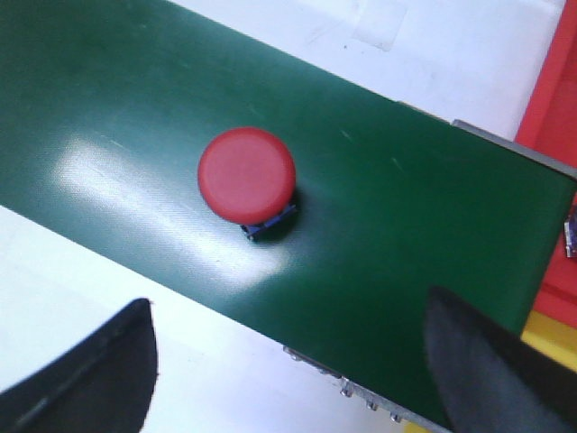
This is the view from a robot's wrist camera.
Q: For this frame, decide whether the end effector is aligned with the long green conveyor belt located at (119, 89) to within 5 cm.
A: No
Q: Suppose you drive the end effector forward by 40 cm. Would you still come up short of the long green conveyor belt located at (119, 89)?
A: No
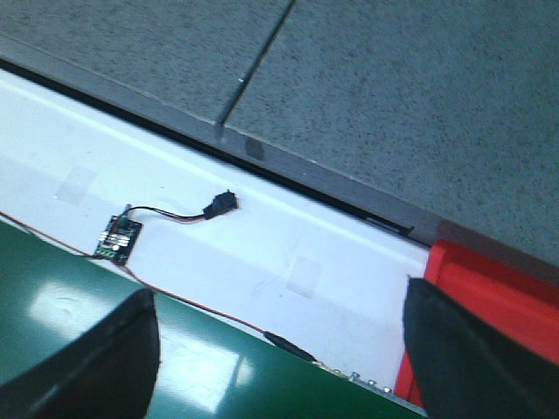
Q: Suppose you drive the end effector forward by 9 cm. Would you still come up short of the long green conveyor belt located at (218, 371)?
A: Yes
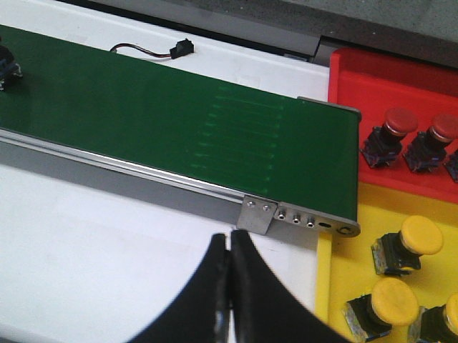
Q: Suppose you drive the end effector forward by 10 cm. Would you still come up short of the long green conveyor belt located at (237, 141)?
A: Yes
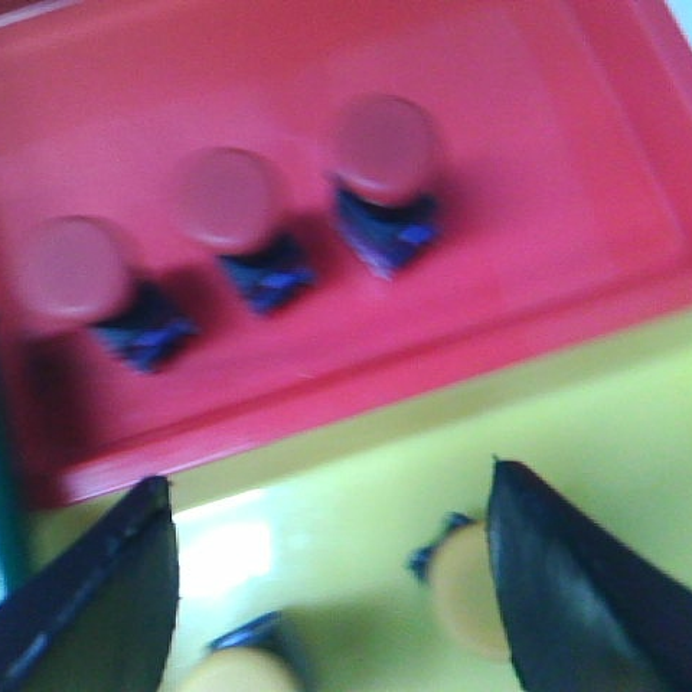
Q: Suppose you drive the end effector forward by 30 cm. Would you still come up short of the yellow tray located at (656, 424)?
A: No
